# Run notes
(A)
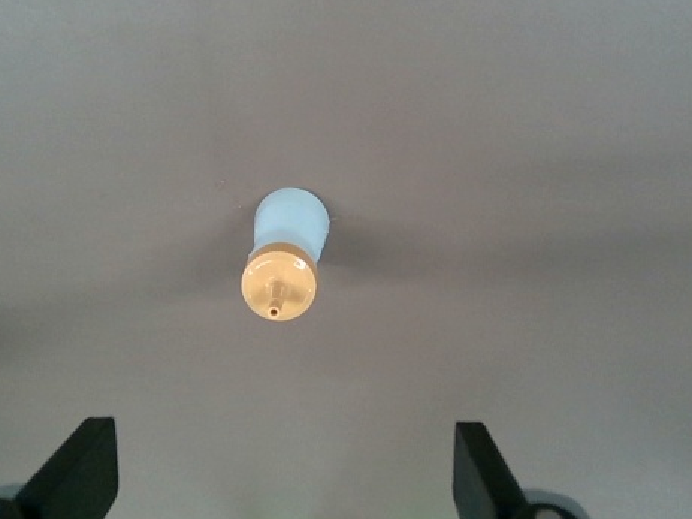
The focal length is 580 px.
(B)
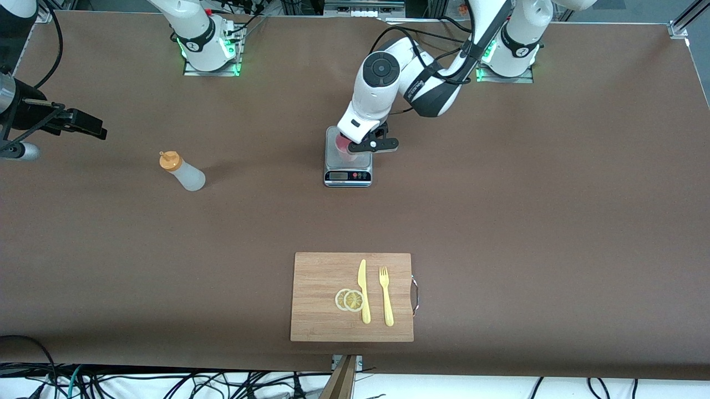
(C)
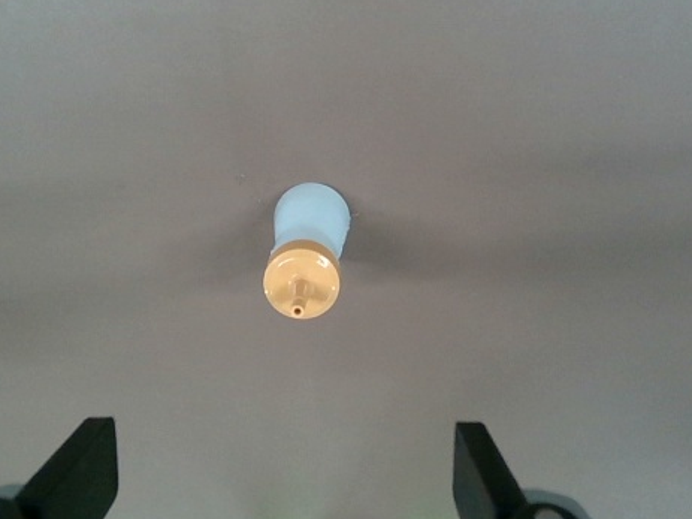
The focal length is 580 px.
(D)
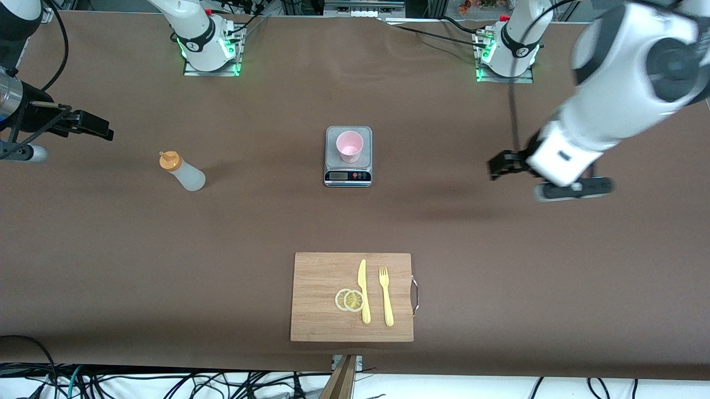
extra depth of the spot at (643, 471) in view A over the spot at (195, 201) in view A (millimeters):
125
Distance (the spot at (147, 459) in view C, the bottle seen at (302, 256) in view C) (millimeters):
393
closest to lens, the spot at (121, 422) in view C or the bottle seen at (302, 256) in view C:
bottle seen at (302, 256) in view C
